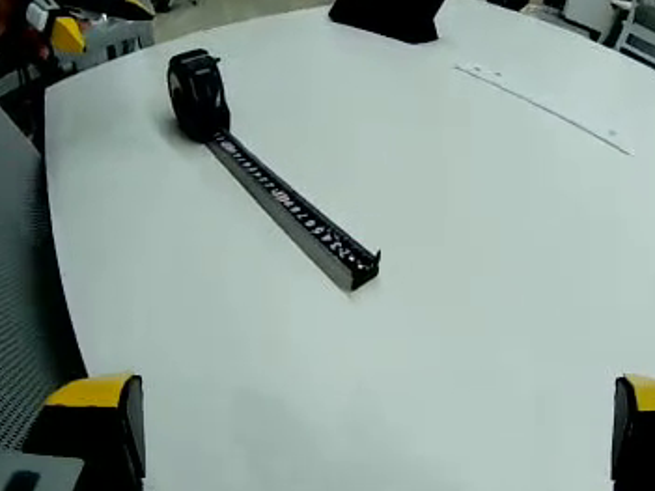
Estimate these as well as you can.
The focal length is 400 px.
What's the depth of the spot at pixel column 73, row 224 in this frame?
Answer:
It's 30.9 cm away.
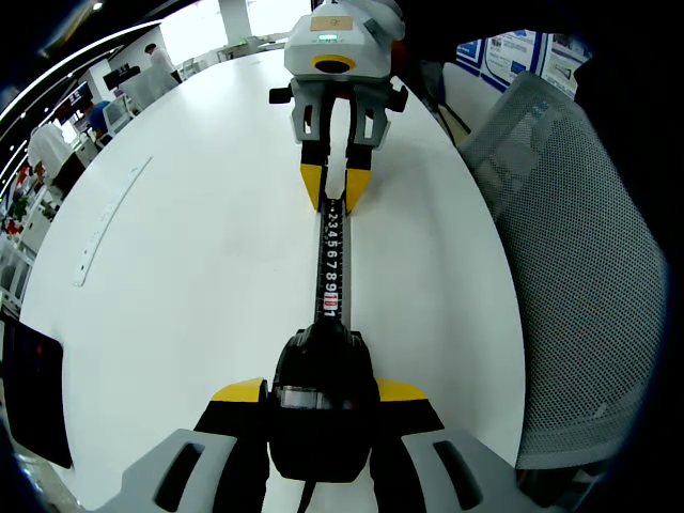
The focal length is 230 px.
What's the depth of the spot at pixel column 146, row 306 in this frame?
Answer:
It's 18.3 cm away.
